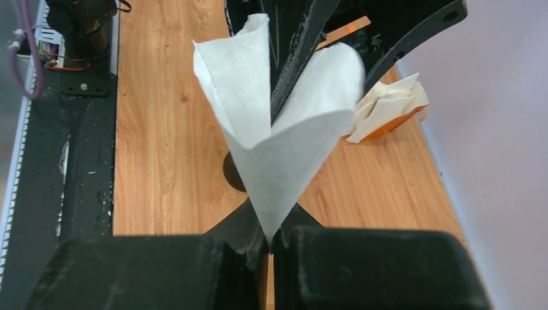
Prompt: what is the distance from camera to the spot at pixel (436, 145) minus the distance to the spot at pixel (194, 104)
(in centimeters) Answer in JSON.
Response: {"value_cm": 17.9}

